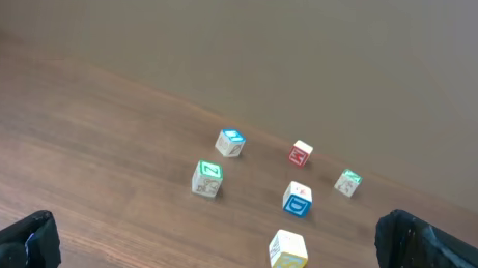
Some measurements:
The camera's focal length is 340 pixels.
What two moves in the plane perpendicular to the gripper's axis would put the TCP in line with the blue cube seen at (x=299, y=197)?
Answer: To center the blue cube seen at (x=299, y=197) on the tool axis, the gripper moves 0.097 metres to the right and 0.224 metres down.
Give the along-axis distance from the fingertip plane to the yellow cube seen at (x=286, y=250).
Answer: It's 0.174 metres.
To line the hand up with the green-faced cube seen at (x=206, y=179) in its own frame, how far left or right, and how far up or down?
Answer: To center the green-faced cube seen at (x=206, y=179) on the tool axis, the gripper moves 0.021 metres to the left and 0.183 metres down.
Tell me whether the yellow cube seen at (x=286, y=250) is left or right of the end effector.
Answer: I'm going with right.
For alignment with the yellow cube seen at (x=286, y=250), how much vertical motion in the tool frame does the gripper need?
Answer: Offset is 0.209 metres down.
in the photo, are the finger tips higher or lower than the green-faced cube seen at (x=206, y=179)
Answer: In the photo, the finger tips appear lower than the green-faced cube seen at (x=206, y=179).
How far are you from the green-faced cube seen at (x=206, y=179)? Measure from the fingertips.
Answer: Something like 0.317 metres.
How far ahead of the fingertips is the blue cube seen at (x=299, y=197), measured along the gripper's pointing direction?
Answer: Looks like 0.274 metres.
